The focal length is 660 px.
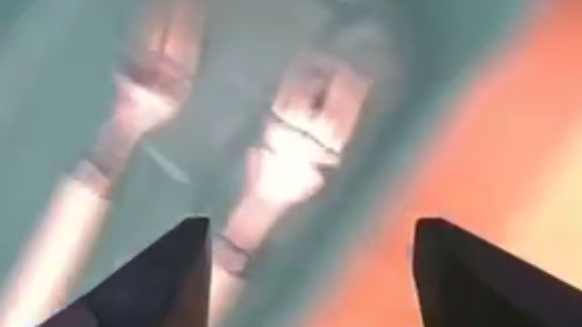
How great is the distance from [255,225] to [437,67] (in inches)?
3.48

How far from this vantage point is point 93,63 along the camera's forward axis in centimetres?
26.4

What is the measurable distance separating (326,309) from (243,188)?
54 millimetres

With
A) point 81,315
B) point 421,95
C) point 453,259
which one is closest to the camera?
point 81,315

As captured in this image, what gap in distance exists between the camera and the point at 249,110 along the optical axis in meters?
0.254

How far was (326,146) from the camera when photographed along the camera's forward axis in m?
0.249

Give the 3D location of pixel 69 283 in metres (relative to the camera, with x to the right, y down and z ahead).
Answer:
(-0.088, 0.048, 0.258)

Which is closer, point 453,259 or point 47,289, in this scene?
point 453,259

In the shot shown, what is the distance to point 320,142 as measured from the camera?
24.9 centimetres

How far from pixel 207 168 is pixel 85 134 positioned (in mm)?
53

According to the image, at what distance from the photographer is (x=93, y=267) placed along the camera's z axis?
257mm

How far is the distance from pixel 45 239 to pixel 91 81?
67 mm

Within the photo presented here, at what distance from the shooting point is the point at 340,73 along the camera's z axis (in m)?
0.250

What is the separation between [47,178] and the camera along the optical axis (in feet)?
0.862

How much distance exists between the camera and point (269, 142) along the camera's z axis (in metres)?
0.252

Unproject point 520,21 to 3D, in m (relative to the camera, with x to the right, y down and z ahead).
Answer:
(0.049, -0.030, 0.141)

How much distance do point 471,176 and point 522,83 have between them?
3.9cm

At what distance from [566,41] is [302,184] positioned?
0.110 m

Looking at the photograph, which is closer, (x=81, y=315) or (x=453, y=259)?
(x=81, y=315)

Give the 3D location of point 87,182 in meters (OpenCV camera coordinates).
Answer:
(-0.082, 0.008, 0.260)

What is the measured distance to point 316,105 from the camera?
0.251 m

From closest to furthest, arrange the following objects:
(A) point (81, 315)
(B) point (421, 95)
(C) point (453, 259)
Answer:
(A) point (81, 315) < (C) point (453, 259) < (B) point (421, 95)
